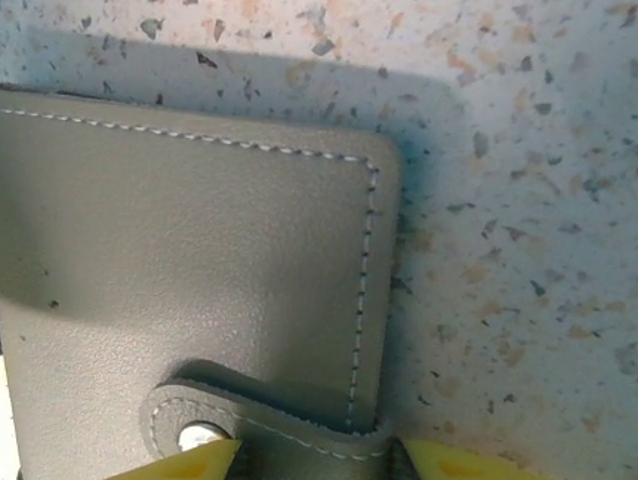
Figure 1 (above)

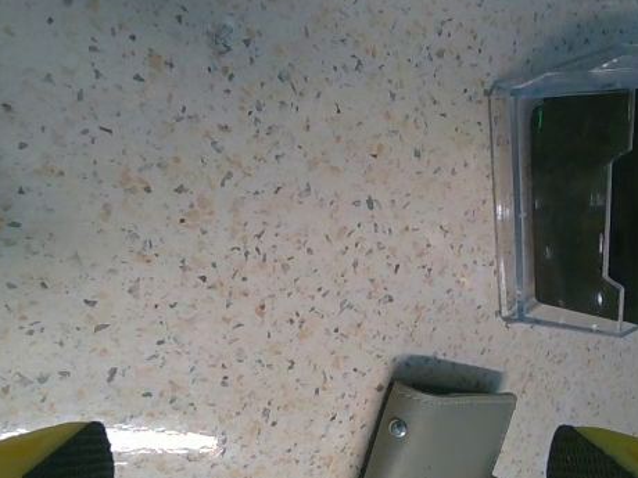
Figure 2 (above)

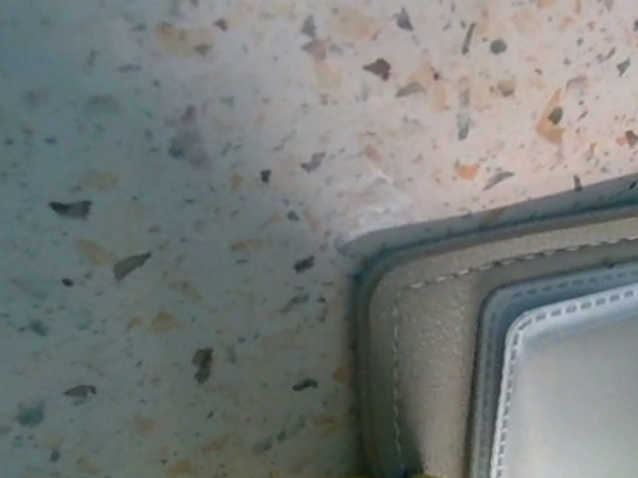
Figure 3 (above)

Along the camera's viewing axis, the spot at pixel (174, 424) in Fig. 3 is 3.0 in out.
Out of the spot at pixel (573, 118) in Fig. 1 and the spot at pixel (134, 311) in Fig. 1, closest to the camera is the spot at pixel (573, 118) in Fig. 1.
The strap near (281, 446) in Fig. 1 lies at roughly 3.4 in from the camera.
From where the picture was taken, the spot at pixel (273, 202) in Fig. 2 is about 6.5 in away.
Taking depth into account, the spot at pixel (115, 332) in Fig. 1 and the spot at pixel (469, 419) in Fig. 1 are 2.4 in apart.
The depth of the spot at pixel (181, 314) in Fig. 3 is 2.8 in.
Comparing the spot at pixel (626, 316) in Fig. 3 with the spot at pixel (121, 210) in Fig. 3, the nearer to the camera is the spot at pixel (121, 210) in Fig. 3.
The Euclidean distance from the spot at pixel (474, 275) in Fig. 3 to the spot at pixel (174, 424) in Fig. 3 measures 1.5 in.
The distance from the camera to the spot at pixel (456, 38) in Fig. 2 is 7.6 in.
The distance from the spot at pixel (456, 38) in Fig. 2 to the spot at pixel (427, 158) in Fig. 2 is 1.7 in.
